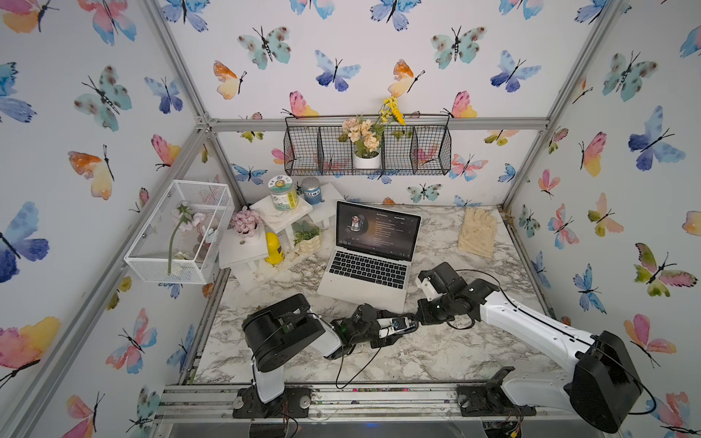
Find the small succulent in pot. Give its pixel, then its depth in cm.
(308, 240), 99.0 cm
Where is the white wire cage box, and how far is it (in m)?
(184, 234), 0.760 m
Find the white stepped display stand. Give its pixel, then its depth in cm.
(296, 224), 101.0 cm
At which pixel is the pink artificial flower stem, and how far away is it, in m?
(186, 218), 0.763 m
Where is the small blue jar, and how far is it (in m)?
(312, 188), 0.971 m
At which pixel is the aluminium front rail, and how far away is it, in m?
(353, 402), 0.761 m
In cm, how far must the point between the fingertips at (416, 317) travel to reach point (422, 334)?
9.1
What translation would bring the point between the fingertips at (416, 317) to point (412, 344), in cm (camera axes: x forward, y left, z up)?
3.1, 0.5, -9.3
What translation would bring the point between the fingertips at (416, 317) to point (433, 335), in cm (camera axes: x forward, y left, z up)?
5.0, -6.5, -7.4
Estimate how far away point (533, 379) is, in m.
0.57
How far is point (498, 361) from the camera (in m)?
0.82
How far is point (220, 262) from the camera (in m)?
0.86
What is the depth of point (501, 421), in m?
0.74
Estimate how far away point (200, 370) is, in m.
0.81
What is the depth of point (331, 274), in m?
1.01
